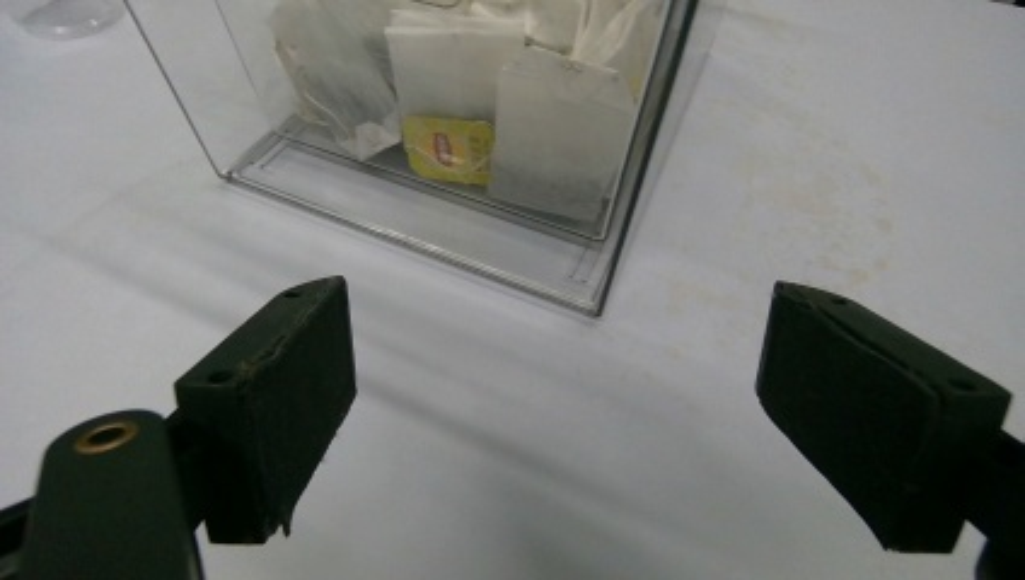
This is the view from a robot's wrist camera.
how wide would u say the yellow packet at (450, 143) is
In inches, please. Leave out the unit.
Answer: 1.2
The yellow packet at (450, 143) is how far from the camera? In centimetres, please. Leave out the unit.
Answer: 17.6
